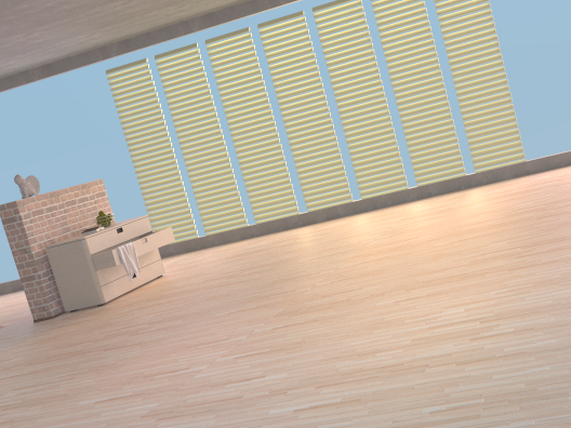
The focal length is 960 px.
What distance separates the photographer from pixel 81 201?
929cm

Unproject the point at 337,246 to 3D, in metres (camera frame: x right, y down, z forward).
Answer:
(0.45, 0.28, 8.12)

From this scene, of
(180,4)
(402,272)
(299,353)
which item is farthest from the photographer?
(180,4)

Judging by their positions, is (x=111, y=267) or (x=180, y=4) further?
(x=180, y=4)

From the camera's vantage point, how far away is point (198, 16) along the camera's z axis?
10.6 metres

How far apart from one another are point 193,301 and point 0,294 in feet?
18.6

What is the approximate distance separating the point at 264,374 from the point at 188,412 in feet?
1.46

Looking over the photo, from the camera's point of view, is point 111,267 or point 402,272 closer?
point 402,272

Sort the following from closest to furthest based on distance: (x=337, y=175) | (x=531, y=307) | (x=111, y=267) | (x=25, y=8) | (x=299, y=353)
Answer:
1. (x=531, y=307)
2. (x=299, y=353)
3. (x=25, y=8)
4. (x=111, y=267)
5. (x=337, y=175)

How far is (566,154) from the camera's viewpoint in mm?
9539

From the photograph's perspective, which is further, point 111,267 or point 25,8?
point 111,267

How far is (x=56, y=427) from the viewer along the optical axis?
14.7 feet

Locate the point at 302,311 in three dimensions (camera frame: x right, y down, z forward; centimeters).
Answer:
(10, 58, 565)

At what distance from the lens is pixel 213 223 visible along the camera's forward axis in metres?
11.0

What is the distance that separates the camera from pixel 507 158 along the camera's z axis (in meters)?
9.79

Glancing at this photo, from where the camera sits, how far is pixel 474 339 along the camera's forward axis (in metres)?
3.96

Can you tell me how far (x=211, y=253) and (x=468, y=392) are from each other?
23.7 ft

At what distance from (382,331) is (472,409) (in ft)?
4.86

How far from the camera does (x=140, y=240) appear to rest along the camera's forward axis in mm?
8784

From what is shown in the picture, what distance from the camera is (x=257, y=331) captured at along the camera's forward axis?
5426 mm

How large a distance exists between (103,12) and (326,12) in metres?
2.46

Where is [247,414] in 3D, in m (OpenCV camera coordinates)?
(-0.15, 0.80, 3.80)

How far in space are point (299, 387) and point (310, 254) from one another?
4.13 m
